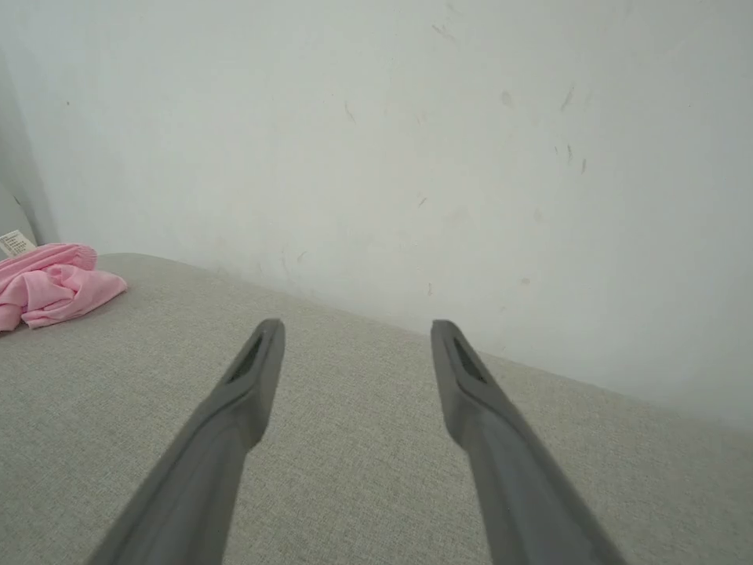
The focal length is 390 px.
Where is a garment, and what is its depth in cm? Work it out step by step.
Position in the image: (42, 287)
Opposite edges: (22, 253), (38, 326)
Apparent size = √((38 - 22)² + (326 - 253)²) = 75 px
Physical size ≈ 7.8 cm
Distance = focal length · physical size / apparent size = 390 · 7.8 / 75 = 40.6 cm
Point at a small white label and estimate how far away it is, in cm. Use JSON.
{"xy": [14, 244], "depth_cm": 39.5}
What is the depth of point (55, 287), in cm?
39.2
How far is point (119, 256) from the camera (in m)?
0.64
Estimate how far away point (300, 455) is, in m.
0.27
